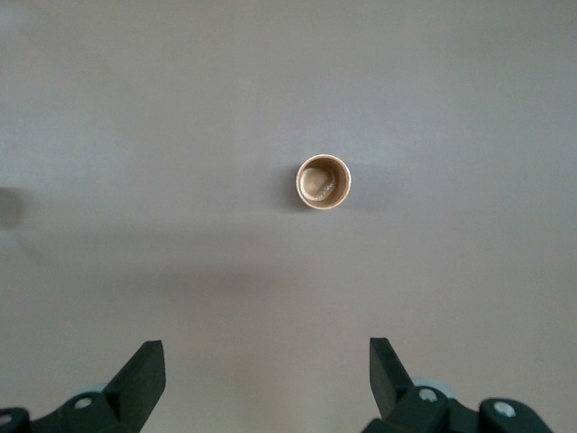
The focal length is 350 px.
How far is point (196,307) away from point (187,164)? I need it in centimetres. My estimate is 26.3 cm.
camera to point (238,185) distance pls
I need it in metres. Somewhere near 0.621 m.
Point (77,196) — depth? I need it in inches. It's about 24.7 in away.
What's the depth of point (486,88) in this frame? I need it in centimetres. Around 59.5 cm.
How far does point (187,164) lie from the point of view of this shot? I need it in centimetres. That's 61.8 cm.
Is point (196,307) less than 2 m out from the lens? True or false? true
